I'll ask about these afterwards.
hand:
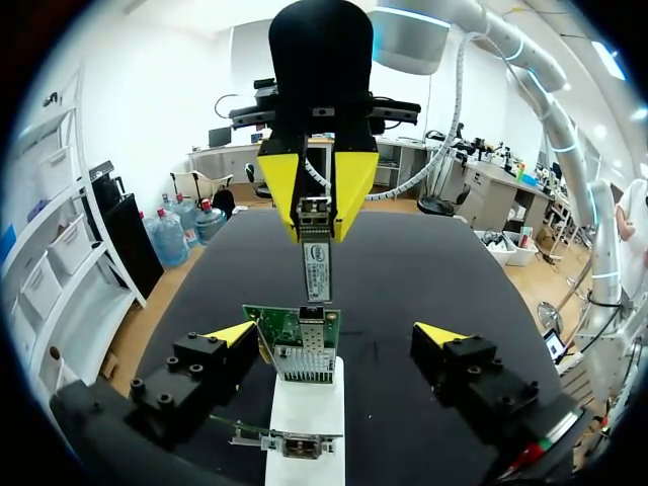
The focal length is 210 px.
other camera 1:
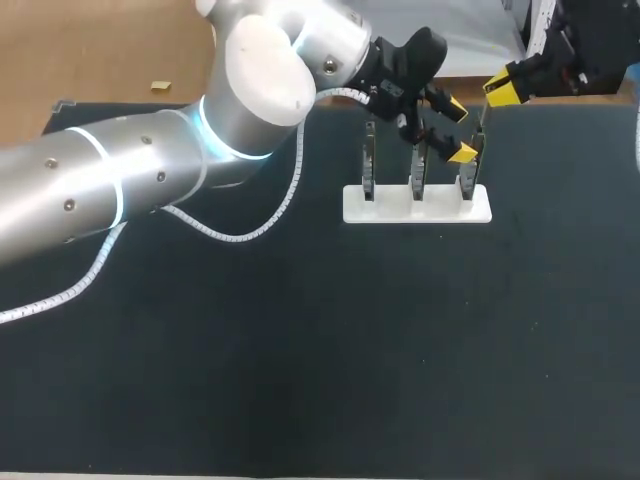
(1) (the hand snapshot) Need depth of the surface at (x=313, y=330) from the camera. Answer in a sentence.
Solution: From the lens, the surface at (x=313, y=330) is about 13.1 centimetres away.
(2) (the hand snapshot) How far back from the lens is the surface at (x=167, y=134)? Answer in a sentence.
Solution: The camera sees the surface at (x=167, y=134) at a depth of 151.2 centimetres.
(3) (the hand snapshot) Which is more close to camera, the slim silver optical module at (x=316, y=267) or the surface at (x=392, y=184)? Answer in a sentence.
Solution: Weighing the slim silver optical module at (x=316, y=267) against the surface at (x=392, y=184) for camera distance, the nearer is the slim silver optical module at (x=316, y=267).
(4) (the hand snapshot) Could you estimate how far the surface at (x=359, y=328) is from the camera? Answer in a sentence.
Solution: The surface at (x=359, y=328) appears at a camera distance of 28.6 centimetres.
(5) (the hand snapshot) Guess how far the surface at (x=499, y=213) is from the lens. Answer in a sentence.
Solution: The camera sees the surface at (x=499, y=213) at a depth of 151.3 centimetres.
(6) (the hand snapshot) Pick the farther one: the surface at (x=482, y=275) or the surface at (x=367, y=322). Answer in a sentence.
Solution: As for the surface at (x=482, y=275) and the surface at (x=367, y=322), the farther away is the surface at (x=482, y=275).
